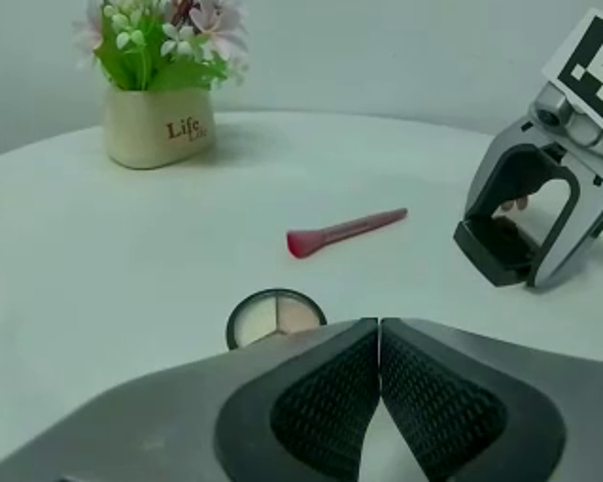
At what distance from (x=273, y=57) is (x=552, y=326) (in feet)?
1.641

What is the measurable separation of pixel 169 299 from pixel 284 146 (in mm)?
246

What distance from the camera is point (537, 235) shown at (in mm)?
231

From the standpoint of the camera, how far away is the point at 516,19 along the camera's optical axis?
1.323ft

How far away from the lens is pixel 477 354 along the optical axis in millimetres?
74

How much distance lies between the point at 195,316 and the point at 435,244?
18.0 cm

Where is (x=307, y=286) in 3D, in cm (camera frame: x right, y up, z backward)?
(0.3, -2.9, -18.4)

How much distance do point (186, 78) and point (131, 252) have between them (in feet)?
0.492

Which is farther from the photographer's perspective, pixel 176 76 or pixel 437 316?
pixel 176 76

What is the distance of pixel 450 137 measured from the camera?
0.462 m

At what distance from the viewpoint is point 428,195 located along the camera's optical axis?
27.9 cm

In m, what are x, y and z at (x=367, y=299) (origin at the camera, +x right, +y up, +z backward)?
(0.040, -0.038, -0.177)

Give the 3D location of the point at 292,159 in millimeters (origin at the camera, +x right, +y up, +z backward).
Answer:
(-13, 93, -324)

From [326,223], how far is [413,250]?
0.241ft

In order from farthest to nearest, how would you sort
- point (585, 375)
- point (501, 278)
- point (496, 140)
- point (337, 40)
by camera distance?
point (337, 40) > point (496, 140) > point (501, 278) > point (585, 375)

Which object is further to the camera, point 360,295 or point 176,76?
point 176,76

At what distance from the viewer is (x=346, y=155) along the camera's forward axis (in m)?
0.344

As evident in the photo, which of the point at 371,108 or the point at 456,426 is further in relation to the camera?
the point at 371,108

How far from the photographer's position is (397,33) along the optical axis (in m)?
0.409

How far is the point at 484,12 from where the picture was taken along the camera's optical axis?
15.35 inches

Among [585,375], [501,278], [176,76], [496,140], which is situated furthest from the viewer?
[176,76]

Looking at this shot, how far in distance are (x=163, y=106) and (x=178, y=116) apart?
0.019 m

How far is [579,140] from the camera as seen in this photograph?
0.124m
